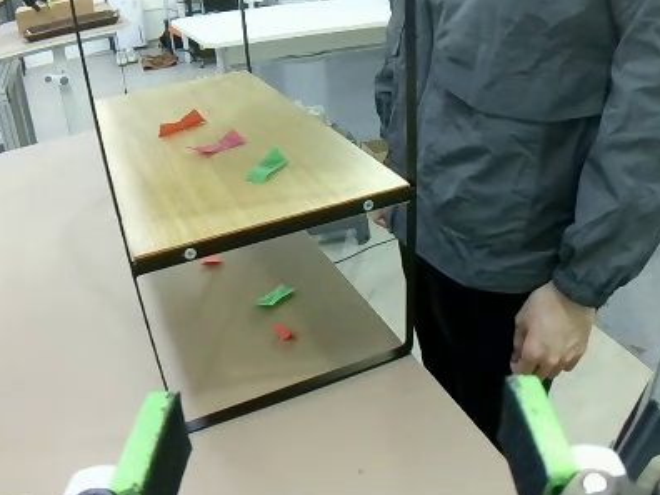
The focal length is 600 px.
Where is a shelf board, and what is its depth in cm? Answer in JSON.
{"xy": [182, 202], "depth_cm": 43.4}
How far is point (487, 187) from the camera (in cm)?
56.3
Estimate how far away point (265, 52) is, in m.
1.834
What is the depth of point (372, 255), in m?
2.326
